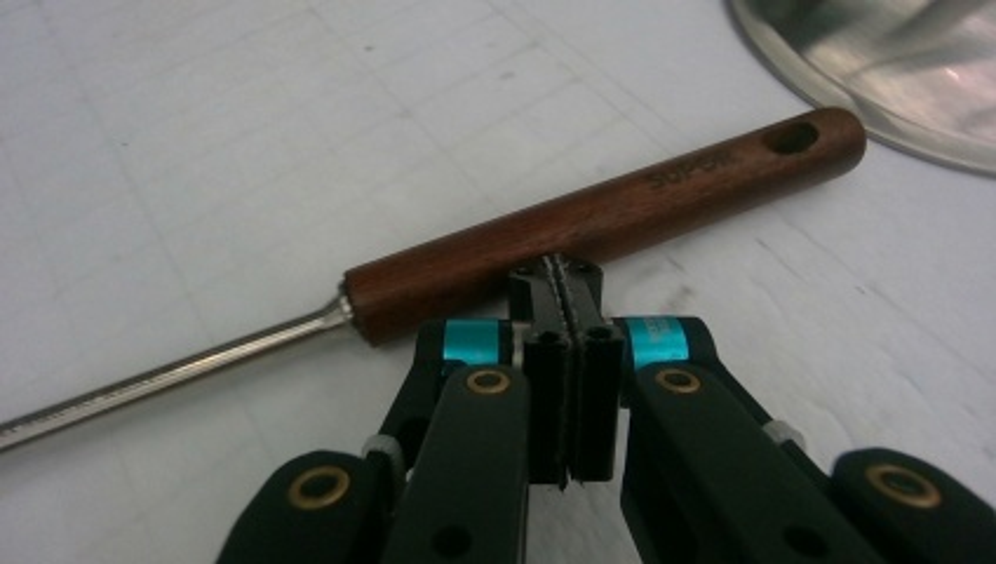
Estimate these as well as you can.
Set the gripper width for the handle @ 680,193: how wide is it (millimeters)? I'd estimate 16 mm.
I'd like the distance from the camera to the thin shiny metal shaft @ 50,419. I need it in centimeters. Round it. The camera is 10 cm from the thin shiny metal shaft @ 50,419.
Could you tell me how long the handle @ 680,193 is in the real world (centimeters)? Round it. around 13 cm
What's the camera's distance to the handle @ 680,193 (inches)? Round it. Estimated at 5 in.
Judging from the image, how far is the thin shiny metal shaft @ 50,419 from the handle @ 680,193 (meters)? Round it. roughly 0.14 m
